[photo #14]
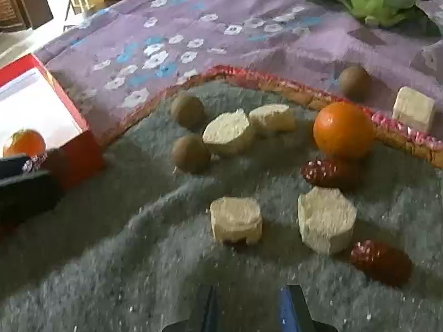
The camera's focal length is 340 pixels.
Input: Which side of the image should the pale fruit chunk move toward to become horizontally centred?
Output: Left
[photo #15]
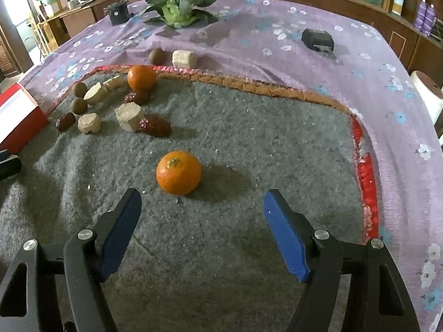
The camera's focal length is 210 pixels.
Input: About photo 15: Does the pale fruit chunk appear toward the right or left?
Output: Left
